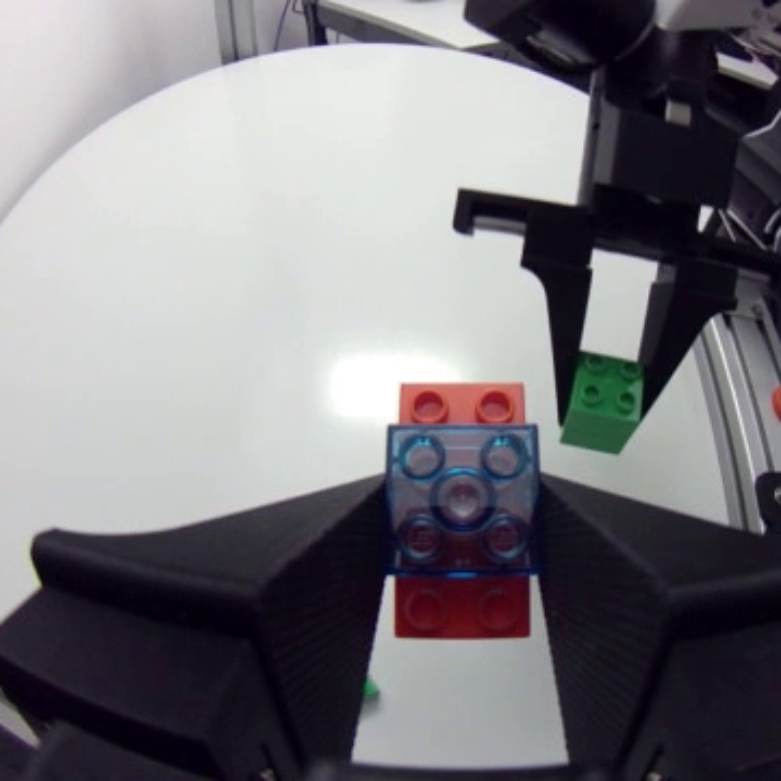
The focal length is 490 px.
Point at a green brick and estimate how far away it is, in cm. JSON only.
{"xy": [604, 402], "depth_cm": 20.6}
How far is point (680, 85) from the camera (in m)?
0.168
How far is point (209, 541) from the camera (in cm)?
5.0
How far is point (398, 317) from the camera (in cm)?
40.6
